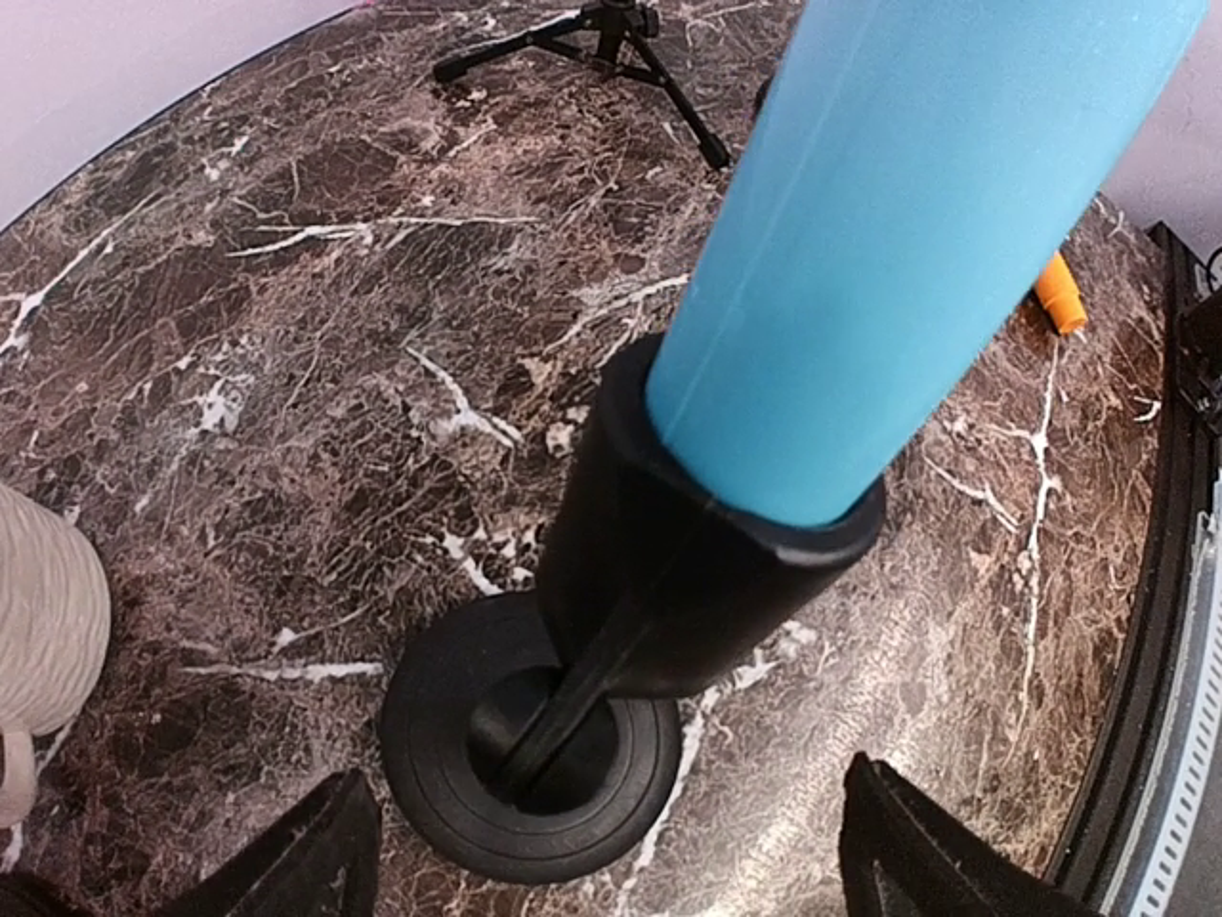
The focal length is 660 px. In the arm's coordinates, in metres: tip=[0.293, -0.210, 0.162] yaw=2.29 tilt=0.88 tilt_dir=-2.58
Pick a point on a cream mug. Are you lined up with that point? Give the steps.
Cream mug: pixel (52, 581)
Going straight down, the gripper lands at: (541, 779)
Gap right in the image ~ -0.187 m
Gap up in the image ~ 0.049 m
Image right, in the arm's axes = (cos(yaw), sin(yaw)) = (cos(2.29), sin(2.29)) = (-0.659, 0.752)
Image up, in the arm's axes = (-sin(yaw), cos(yaw)) = (-0.752, -0.659)
Move = gap right * image right + gap up * image up = -0.187 * (-0.659, 0.752) + 0.049 * (-0.752, -0.659) = (0.086, -0.173) m
Target = tip + move = (0.293, -0.210) + (0.086, -0.173) = (0.379, -0.383) m
Distance to move = sqrt(0.086**2 + (-0.173)**2) = 0.193 m
Lined up (within 0.02 m)? 0.193 >= 0.02, so no
